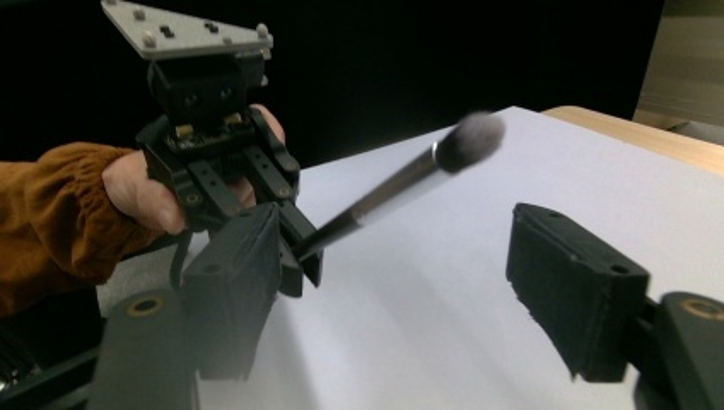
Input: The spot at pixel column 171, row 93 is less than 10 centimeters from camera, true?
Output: No
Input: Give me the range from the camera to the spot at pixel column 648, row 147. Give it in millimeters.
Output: 443 millimeters
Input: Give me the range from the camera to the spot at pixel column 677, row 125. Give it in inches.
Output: 61.2 inches
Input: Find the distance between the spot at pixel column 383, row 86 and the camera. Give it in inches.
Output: 32.8 inches
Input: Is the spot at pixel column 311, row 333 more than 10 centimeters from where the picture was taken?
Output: Yes
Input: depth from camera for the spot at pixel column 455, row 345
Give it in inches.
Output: 9.4 inches
